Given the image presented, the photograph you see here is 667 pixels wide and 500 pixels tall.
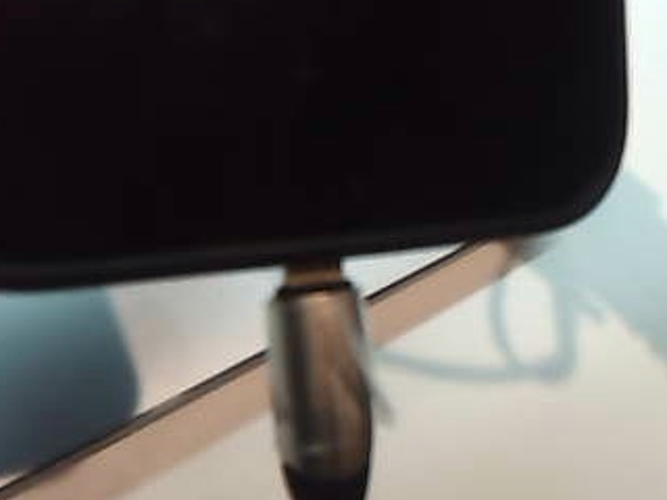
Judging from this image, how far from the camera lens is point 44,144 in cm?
8.0

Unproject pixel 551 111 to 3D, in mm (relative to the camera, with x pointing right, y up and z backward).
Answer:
(23, 15, -99)

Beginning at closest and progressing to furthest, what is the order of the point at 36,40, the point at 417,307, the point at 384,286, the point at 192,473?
the point at 36,40 < the point at 192,473 < the point at 384,286 < the point at 417,307

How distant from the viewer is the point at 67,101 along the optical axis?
81mm

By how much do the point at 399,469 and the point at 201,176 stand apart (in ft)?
0.554

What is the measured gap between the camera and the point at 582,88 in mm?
100

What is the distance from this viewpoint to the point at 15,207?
0.262 feet

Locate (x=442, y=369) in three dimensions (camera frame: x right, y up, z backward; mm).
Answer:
(30, -33, -259)

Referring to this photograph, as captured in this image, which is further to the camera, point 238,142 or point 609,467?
point 609,467

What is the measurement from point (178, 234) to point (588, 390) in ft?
0.712

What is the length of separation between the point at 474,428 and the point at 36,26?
19.7 centimetres

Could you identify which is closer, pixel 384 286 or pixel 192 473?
pixel 192 473

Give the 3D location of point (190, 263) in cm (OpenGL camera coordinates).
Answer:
(-1.3, -0.1, -8.6)

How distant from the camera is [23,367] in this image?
7.68 inches

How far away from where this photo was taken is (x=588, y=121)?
101 millimetres

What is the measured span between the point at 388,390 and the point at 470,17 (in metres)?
0.166

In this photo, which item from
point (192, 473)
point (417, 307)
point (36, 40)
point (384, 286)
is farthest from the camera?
point (417, 307)

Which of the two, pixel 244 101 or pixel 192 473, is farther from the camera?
pixel 192 473

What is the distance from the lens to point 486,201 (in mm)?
97

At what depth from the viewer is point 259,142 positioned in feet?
0.287

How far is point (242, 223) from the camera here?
87mm

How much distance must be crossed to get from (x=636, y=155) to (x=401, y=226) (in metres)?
0.269
